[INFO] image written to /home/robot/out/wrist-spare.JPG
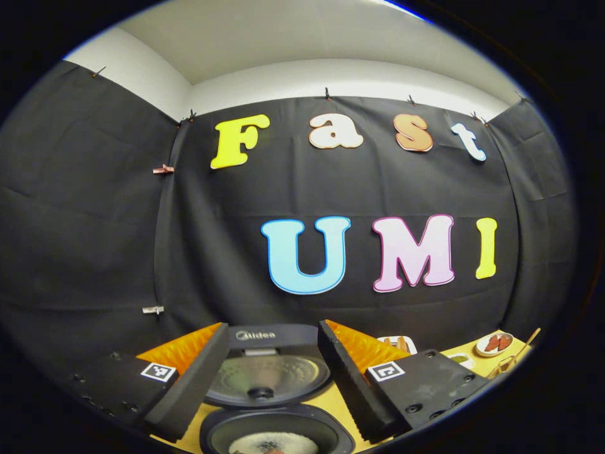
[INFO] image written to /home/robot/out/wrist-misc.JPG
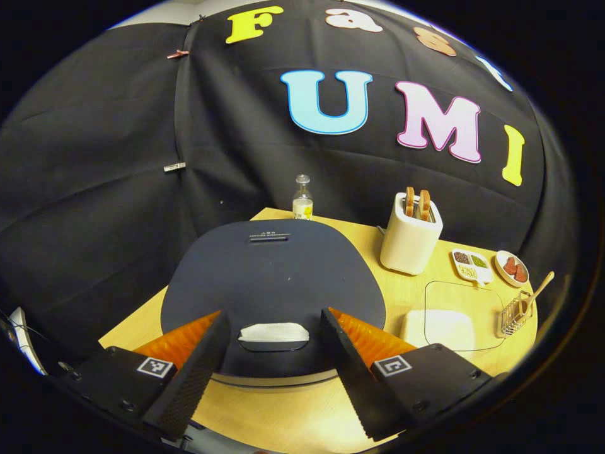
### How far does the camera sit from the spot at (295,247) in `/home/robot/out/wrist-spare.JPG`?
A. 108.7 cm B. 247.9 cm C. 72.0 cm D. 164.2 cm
C.

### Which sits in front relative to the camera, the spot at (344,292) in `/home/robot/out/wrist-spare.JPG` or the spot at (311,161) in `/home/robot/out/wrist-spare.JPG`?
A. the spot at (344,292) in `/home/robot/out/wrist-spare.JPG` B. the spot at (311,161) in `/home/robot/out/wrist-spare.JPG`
A.

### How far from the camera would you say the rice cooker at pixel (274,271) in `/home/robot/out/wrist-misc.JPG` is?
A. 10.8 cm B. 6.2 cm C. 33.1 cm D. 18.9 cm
D.

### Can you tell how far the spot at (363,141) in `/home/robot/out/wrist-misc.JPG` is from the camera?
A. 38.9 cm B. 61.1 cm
B.

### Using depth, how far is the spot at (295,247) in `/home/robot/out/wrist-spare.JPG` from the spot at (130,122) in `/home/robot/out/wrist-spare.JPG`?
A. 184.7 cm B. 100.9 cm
B.

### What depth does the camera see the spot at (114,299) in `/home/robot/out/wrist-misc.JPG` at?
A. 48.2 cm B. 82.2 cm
A.

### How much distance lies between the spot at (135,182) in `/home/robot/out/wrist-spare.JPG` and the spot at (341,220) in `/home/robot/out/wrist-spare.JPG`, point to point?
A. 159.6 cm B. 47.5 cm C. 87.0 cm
C.

